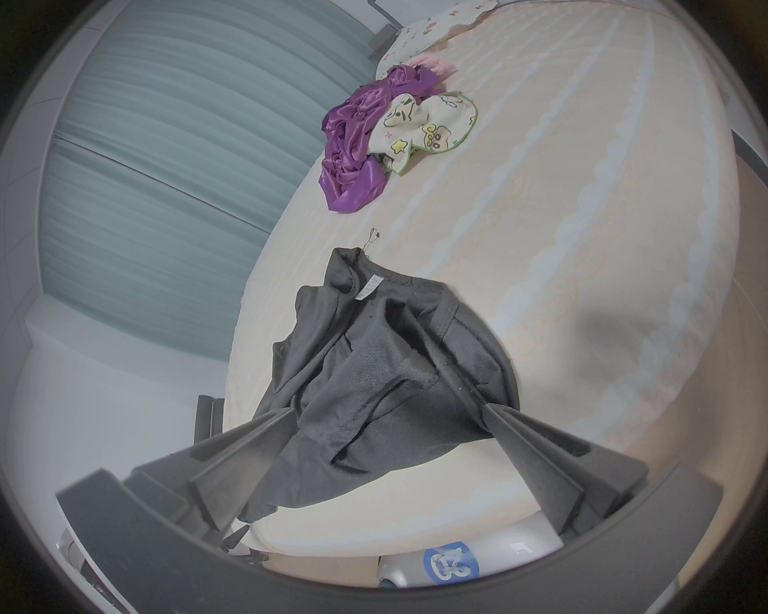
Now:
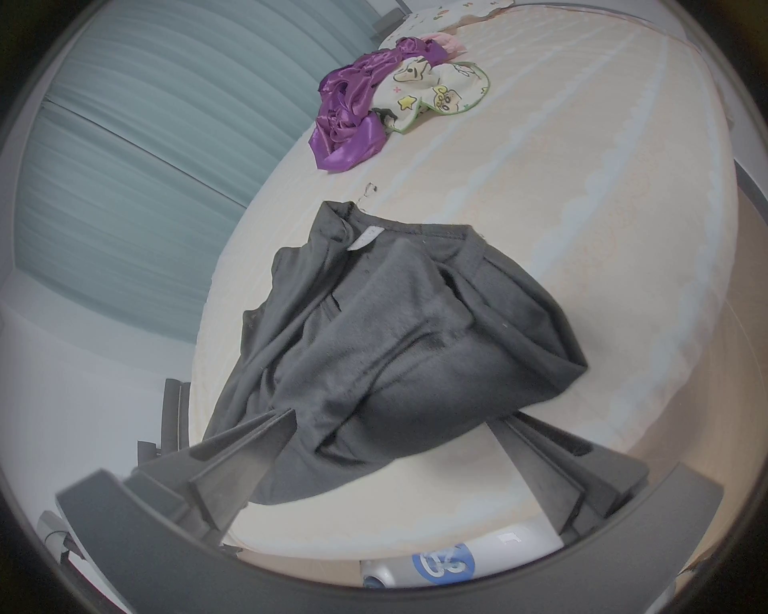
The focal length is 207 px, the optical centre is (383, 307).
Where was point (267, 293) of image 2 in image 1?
[292, 326]
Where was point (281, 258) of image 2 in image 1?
[303, 296]
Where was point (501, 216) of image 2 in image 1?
[476, 270]
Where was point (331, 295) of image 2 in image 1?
[344, 335]
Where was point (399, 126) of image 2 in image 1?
[396, 167]
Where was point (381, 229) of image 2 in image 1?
[381, 279]
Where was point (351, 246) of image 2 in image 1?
[357, 296]
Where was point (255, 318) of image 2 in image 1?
[284, 349]
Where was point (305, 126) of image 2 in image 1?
[316, 152]
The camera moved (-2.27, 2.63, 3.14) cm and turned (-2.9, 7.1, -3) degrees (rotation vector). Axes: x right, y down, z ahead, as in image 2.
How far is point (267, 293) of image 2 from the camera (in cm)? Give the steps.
In image 1: (292, 326)
Lens distortion: too large to triangulate
Depth ≈ 29.2 cm
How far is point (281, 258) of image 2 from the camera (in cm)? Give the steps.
In image 1: (303, 296)
Lens distortion: too large to triangulate
Depth ≈ 25.6 cm
